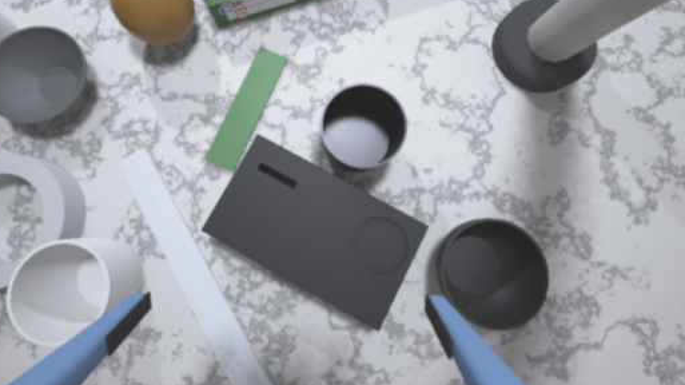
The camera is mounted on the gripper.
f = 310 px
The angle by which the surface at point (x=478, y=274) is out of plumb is 90°.
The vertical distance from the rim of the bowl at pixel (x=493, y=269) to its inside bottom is 35 mm.
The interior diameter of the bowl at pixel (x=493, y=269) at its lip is 78 mm.
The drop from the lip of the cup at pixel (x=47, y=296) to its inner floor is 52 mm.
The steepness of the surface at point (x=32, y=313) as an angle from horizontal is 88°.
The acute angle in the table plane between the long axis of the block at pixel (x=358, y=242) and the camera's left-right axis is 28°.
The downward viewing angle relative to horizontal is 85°.
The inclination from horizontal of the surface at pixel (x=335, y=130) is 0°.
